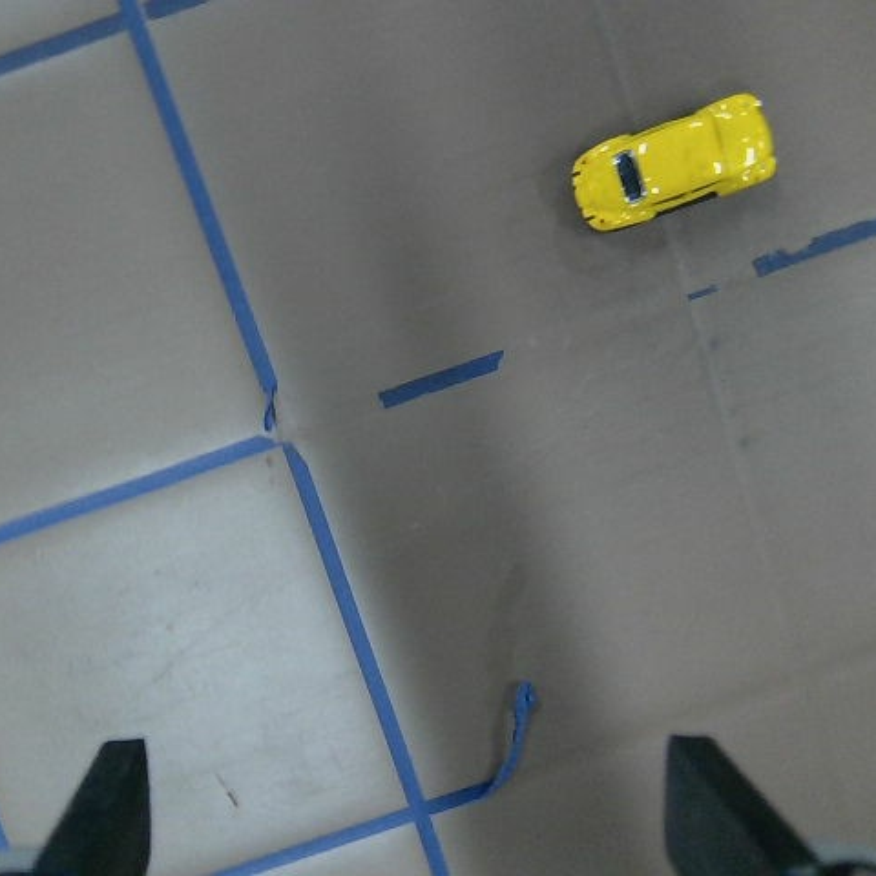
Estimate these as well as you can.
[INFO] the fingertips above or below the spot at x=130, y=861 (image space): above
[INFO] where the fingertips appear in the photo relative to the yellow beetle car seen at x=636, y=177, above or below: below
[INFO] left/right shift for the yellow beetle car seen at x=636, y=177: right: 13.9 centimeters
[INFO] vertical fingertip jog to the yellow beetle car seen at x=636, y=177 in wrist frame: up: 16.5 centimeters
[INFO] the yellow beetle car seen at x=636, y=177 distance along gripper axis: 29.7 centimeters
